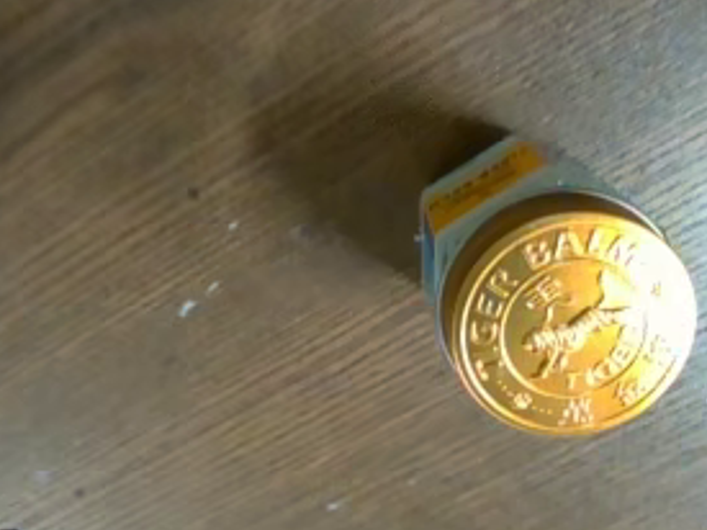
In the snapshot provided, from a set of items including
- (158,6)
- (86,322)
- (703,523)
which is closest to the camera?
(158,6)

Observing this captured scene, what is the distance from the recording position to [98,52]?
16.5cm

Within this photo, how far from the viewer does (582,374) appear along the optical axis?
133 millimetres

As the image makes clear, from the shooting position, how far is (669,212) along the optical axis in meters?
0.178

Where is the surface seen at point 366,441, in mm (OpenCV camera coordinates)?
(3, 41, 196)

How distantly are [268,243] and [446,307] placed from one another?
2.21 inches

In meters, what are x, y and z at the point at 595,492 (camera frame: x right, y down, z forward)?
(0.059, 0.055, 0.202)

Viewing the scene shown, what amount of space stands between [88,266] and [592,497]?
0.130m

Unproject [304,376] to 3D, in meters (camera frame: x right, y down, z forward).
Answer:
(-0.011, 0.025, 0.190)

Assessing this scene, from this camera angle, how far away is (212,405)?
192 millimetres

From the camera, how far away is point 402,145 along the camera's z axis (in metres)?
0.173

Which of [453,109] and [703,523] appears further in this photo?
[703,523]

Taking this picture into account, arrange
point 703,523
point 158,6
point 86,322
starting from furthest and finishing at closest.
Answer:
point 703,523, point 86,322, point 158,6

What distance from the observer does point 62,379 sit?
18.9 centimetres

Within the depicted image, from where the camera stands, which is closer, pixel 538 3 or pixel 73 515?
pixel 538 3

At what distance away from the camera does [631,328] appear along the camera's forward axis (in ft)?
0.427

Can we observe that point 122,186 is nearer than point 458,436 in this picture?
Yes

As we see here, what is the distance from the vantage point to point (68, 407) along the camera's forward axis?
19.2cm

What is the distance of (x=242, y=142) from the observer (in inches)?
6.76

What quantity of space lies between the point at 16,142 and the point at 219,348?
0.061 metres

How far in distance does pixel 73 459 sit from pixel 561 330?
0.124m

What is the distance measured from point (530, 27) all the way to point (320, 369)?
0.086 m

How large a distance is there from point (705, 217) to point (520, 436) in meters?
0.064
